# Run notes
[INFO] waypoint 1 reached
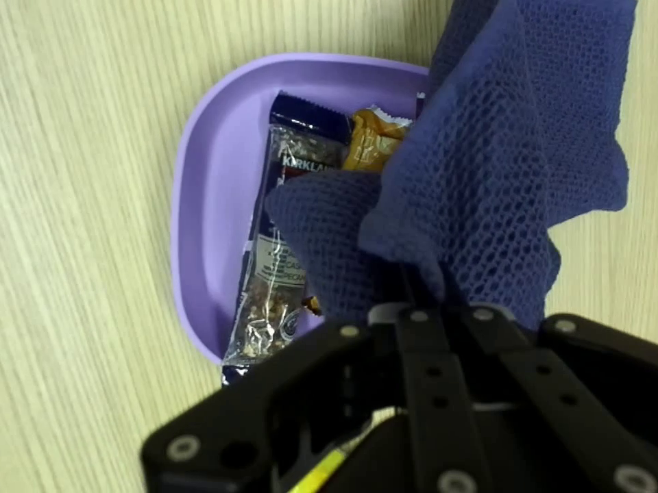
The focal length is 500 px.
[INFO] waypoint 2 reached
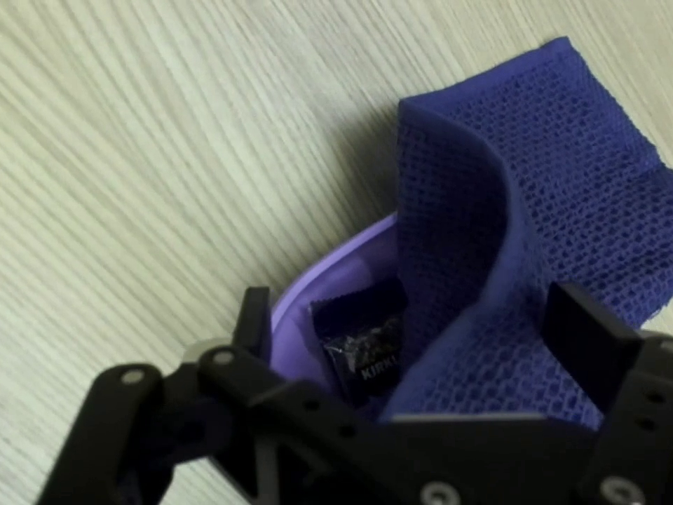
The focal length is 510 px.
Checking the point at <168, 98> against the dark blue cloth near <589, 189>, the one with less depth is the point at <168, 98>.
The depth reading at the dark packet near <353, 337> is 8.6 inches.
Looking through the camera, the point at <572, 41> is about 10.7 inches away.
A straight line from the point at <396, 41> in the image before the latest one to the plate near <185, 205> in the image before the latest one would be 5.7 inches long.
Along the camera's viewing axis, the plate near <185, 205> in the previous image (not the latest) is 10.2 inches out.
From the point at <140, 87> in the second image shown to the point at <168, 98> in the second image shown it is 0.4 inches.
